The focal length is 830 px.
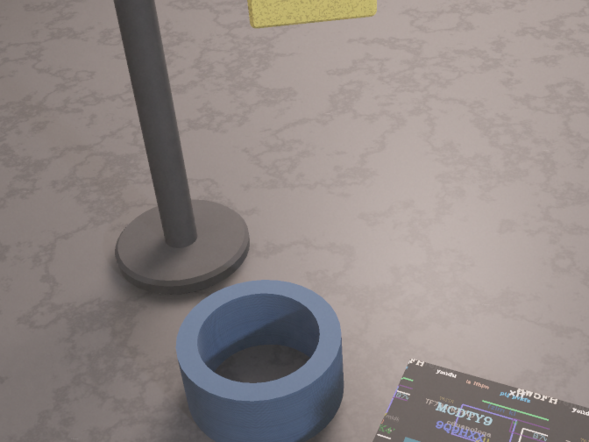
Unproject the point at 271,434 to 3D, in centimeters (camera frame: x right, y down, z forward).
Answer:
(-1.4, 12.6, 49.0)

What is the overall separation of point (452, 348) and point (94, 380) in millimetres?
242

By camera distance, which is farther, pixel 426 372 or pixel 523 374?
pixel 523 374

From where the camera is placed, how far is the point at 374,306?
0.59 m

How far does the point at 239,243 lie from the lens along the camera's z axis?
2.090ft

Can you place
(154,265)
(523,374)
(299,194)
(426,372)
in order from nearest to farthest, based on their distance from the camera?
(426,372) < (523,374) < (154,265) < (299,194)

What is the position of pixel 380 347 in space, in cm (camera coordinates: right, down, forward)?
(5.8, 8.6, 56.1)

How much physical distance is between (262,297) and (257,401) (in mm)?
89

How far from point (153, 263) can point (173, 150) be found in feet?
0.31

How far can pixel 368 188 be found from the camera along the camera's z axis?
2.315 feet

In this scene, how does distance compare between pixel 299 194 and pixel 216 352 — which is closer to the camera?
pixel 216 352

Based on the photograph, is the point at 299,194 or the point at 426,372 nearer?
the point at 426,372

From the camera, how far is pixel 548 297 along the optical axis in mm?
588

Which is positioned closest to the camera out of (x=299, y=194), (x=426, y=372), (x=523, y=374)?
(x=426, y=372)

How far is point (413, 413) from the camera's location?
47.3 cm

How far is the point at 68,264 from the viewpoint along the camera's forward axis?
25.73 inches

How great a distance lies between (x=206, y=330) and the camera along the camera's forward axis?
1.738ft

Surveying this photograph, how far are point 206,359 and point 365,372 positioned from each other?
10.5cm

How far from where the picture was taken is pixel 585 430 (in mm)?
456

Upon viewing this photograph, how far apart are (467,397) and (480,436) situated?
2.7 cm

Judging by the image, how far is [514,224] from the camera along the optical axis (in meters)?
0.65

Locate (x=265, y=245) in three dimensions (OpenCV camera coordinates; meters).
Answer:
(-0.023, 0.019, 0.655)

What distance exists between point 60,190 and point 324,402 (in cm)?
35.5
